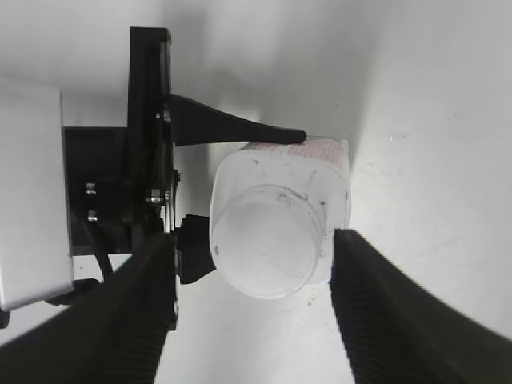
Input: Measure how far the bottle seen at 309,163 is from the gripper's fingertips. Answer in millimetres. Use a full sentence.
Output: The bottle seen at 309,163 sits 57 millimetres from the gripper's fingertips.
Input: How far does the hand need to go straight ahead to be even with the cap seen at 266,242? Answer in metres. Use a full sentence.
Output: Depth-wise, along the approach, the cap seen at 266,242 lies in front of the fingers by 0.019 metres.
